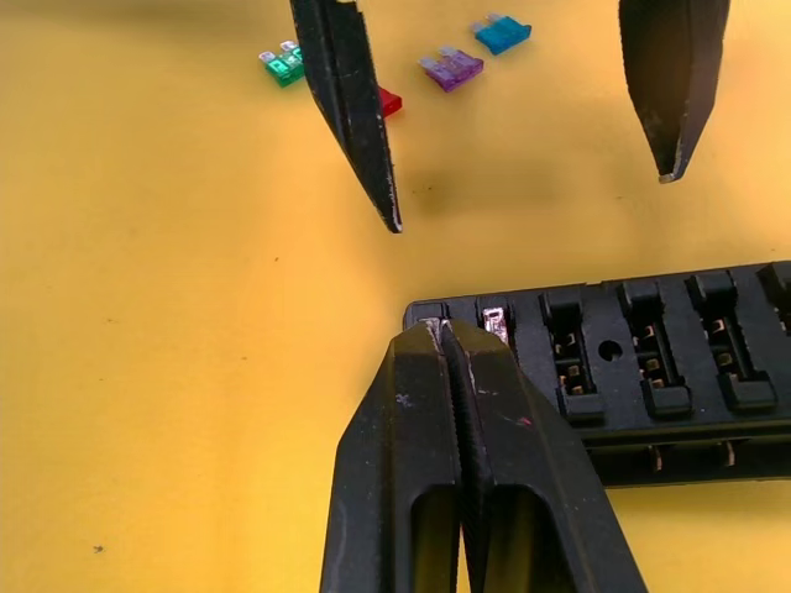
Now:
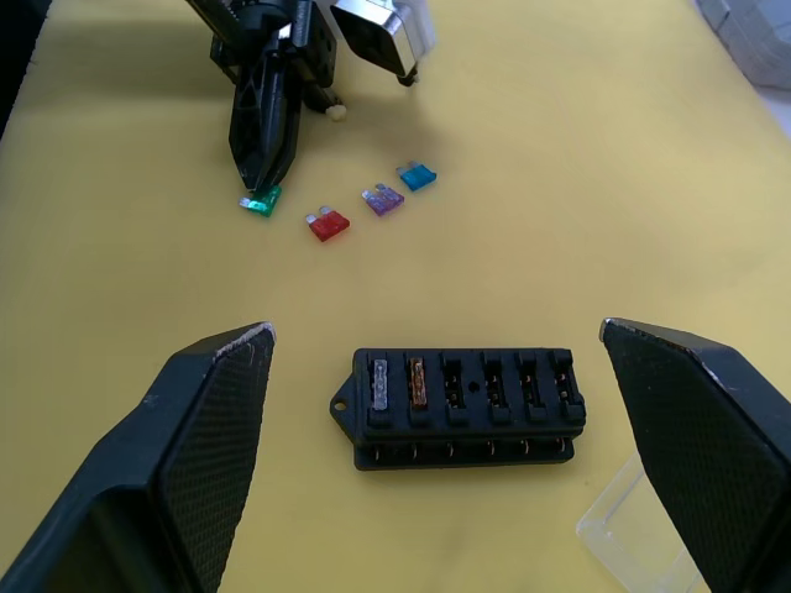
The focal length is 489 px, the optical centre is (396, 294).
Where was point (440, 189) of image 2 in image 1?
[537, 49]
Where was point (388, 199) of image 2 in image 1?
[459, 65]
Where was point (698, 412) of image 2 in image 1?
on the gripper
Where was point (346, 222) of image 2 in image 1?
[397, 102]
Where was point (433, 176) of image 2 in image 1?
[525, 30]
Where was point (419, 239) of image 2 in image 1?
[508, 121]
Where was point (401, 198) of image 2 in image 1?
[478, 63]
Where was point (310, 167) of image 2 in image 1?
hidden
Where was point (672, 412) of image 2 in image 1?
on the gripper
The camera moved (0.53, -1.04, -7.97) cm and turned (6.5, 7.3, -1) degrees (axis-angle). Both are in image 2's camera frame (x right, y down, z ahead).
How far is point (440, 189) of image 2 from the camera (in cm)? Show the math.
Same point in image 1: (537, 49)
Lens distortion: small
Corrected for the turn = (537, 49) rotated by (-6.5, -7.3, 1) degrees = (470, 122)
Disparity in y = 122 - 189 = -67 px
Pixels from centre = 122 - 294 = -172 px
Depth = (focal length × move down - pixels from centre × move ahead) / disparity = (489 × (-1.04) - (-172) × (-7.97)) / (-67) = (-508.56 - 1370.84) / (-67) = -1879.4 / (-67) = 28.1 cm
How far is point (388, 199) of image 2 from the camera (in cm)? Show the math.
Same point in image 1: (459, 65)
Lens distortion: small
Corrected for the turn = (459, 65) rotated by (-6.5, -7.3, 1) degrees = (398, 132)
Disparity in y = 132 - 199 = -67 px
Pixels from centre = 132 - 294 = -162 px
Depth = (focal length × move down - pixels from centre × move ahead) / disparity = (489 × (-1.04) - (-162) × (-7.97)) / (-67) = (-508.56 - 1291.14) / (-67) = -1799.7 / (-67) = 26.9 cm
